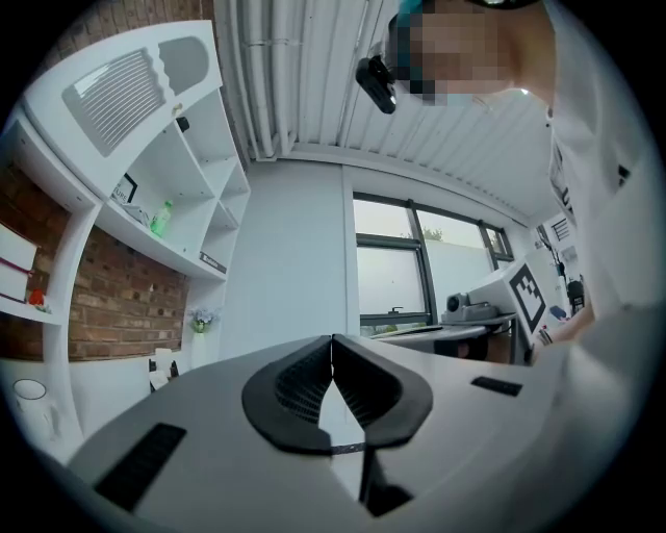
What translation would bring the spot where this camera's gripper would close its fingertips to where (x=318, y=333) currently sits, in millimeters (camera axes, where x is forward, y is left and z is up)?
(928, 93, -454)

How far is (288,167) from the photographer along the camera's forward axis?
157.2cm

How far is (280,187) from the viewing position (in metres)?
1.440

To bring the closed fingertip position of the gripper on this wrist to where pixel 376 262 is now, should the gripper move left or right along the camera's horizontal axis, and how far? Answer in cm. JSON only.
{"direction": "right", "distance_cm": 46.7}

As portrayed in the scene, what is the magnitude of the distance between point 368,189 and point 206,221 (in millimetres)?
1864

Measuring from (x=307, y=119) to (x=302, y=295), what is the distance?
1.780 m

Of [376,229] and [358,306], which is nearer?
[358,306]

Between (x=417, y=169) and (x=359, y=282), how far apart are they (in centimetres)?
166.0

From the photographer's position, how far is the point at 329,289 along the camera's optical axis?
1159 mm

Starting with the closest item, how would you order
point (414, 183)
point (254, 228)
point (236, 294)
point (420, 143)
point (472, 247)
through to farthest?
point (236, 294)
point (254, 228)
point (420, 143)
point (414, 183)
point (472, 247)

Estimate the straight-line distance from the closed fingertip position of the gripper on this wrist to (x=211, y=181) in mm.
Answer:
921

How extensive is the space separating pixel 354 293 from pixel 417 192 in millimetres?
1732

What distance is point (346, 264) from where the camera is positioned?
4.080ft

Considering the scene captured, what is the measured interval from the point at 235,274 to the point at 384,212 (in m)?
1.802

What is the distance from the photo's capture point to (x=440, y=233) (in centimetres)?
194.6

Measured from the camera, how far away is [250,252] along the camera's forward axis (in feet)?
3.837

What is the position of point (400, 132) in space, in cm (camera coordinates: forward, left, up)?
(140.4, -78.7, 146.9)

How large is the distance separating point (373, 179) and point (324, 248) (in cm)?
119.1

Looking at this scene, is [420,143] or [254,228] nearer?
[254,228]

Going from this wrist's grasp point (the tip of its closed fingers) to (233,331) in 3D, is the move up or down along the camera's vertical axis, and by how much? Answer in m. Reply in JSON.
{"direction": "down", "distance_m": 0.445}

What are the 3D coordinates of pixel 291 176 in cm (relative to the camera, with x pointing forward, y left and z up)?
(151.8, 41.4, 90.1)

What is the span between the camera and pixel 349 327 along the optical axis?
107.3 centimetres

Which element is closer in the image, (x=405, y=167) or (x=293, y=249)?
(x=293, y=249)

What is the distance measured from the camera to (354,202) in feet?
6.242

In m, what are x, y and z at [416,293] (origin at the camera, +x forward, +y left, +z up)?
(1.573, -0.937, -0.347)

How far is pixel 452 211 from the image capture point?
84.80 inches

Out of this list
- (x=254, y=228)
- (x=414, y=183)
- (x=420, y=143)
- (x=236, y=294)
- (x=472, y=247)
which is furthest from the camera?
(x=472, y=247)
